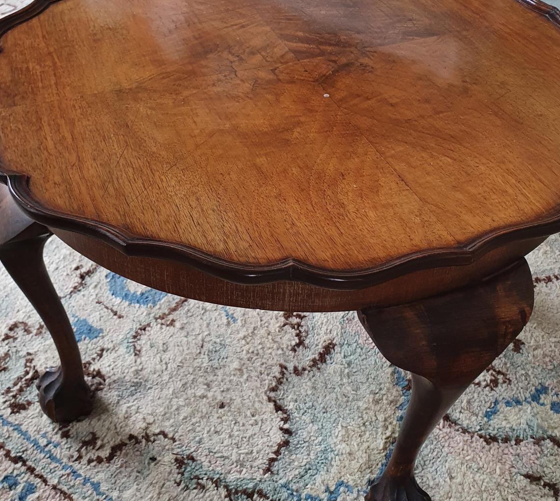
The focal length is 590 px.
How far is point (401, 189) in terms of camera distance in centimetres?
46

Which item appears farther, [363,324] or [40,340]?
[40,340]

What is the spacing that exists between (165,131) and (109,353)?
0.43 meters

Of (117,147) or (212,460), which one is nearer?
(117,147)

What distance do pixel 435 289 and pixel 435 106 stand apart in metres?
0.19

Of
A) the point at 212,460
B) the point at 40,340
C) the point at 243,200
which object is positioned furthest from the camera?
the point at 40,340

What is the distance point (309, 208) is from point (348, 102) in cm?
16

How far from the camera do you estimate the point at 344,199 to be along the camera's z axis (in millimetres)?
451

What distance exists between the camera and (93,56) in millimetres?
604

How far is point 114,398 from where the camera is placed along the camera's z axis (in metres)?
0.78

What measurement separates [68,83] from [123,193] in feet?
0.59

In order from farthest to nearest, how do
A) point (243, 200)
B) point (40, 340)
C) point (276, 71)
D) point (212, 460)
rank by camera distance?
point (40, 340)
point (212, 460)
point (276, 71)
point (243, 200)

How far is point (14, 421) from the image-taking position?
0.75 metres

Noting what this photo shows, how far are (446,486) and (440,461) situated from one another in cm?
3

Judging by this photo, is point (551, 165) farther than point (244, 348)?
No

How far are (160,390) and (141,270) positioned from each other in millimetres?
364

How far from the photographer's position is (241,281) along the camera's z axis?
0.40 m

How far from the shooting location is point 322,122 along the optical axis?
1.72 ft

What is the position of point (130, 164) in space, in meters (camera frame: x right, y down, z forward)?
(-0.12, -0.07, 0.48)

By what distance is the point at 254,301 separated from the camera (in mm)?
459

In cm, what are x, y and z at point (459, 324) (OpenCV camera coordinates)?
(15, 6, 48)

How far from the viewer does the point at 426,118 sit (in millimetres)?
534

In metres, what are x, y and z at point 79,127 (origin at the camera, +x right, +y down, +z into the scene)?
(-0.17, -0.11, 0.51)
